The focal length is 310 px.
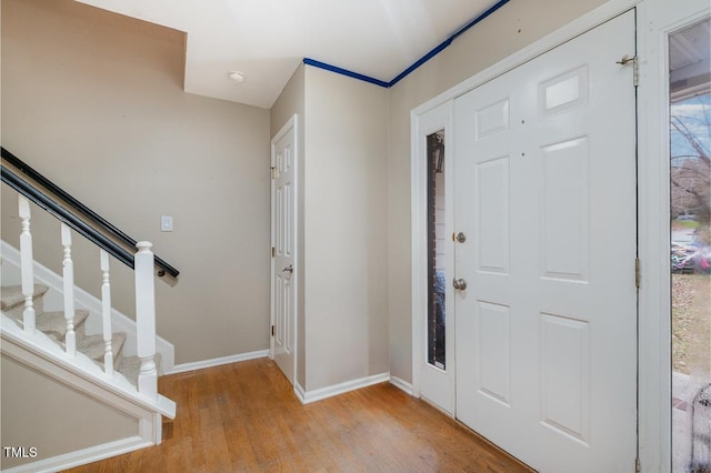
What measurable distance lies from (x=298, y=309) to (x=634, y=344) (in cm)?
184

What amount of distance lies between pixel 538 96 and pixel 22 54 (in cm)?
337

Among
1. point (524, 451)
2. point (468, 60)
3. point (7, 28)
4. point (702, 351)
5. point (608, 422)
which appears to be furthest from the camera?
point (7, 28)

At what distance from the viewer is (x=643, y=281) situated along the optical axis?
1.14 metres

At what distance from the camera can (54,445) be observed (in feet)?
4.90

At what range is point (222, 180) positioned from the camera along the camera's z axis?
9.12 ft

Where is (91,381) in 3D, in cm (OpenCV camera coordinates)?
(-132, 72, 154)

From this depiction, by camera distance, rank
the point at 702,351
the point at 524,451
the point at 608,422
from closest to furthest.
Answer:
the point at 702,351
the point at 608,422
the point at 524,451

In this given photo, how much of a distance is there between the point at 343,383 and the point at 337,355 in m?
0.22

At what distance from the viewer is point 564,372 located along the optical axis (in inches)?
53.9

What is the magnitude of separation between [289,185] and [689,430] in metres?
2.44

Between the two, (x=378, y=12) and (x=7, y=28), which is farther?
(x=7, y=28)

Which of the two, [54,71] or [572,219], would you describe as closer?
[572,219]

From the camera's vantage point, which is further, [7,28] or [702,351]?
[7,28]

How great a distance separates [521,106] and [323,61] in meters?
1.36

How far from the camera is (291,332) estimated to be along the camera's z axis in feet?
7.86

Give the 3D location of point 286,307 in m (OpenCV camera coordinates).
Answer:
(-0.57, 0.58, 2.54)

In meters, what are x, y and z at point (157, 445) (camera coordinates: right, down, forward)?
(-1.08, 1.14, 1.68)

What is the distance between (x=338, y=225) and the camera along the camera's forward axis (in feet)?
7.40

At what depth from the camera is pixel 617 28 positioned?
1.20m

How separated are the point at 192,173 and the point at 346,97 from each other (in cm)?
148

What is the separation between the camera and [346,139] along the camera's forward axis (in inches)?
89.8

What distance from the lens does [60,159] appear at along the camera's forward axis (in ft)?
7.40
